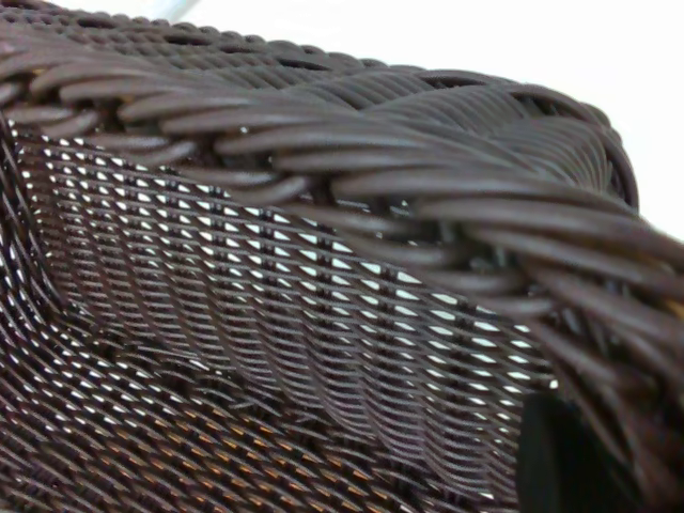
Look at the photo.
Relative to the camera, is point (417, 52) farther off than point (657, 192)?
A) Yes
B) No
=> A)
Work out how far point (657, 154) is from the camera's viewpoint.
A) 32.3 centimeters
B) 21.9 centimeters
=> A)
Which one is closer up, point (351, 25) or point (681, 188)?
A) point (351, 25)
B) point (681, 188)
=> B)
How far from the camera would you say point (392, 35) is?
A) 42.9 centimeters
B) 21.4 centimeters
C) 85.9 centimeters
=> A)
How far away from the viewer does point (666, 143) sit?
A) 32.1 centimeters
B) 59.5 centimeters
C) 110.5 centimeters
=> A)
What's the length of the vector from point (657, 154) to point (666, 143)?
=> 0.6 centimeters
